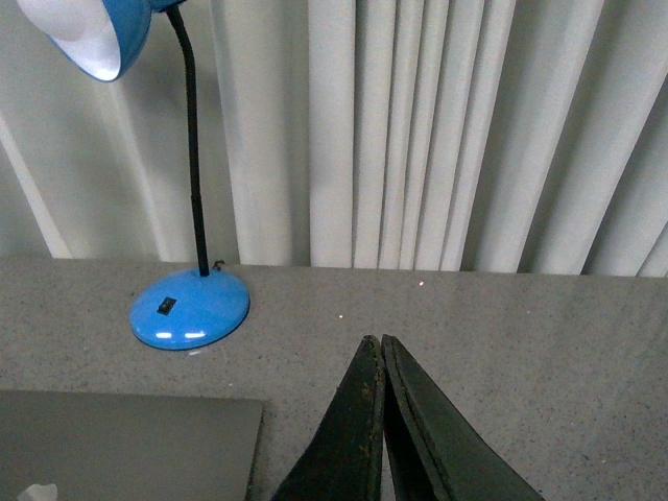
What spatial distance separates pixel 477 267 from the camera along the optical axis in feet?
2.002

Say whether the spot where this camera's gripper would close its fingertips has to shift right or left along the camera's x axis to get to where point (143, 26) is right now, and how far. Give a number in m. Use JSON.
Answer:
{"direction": "left", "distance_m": 0.156}

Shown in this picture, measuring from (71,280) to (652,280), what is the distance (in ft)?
2.632

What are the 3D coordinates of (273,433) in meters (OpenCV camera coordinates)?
(-0.054, 0.159, 0.368)

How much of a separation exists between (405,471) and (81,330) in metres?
0.506

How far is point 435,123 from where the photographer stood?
46.9 centimetres

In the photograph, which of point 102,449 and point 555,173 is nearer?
point 102,449

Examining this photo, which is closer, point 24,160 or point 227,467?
point 227,467

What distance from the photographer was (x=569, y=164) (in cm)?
52.2

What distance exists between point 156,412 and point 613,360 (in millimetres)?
470

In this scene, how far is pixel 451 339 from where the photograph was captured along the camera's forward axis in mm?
473

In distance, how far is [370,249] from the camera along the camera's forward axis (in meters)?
0.572

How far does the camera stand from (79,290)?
54.0cm

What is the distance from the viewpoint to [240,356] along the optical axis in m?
0.447

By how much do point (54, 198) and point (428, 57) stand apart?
0.497 m

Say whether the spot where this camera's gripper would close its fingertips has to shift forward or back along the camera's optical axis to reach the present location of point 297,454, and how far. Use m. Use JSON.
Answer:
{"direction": "forward", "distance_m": 0.251}

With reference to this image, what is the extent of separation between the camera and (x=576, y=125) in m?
0.500

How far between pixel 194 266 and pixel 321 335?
0.232 m

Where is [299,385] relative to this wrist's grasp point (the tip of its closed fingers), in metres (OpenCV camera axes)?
(-0.043, 0.107, 0.313)

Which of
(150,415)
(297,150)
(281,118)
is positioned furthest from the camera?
(297,150)

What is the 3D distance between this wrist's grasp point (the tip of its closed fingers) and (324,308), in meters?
0.419

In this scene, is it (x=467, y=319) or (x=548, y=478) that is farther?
(x=467, y=319)

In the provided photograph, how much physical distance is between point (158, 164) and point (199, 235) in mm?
114

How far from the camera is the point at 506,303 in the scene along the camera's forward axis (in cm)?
52.9

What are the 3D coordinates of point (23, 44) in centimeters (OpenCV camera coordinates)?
(-33.8, -22.9, 44.7)

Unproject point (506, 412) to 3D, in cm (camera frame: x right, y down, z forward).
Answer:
(16.2, 14.8, 38.9)

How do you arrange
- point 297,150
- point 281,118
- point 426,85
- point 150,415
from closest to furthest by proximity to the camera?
point 150,415 → point 426,85 → point 281,118 → point 297,150
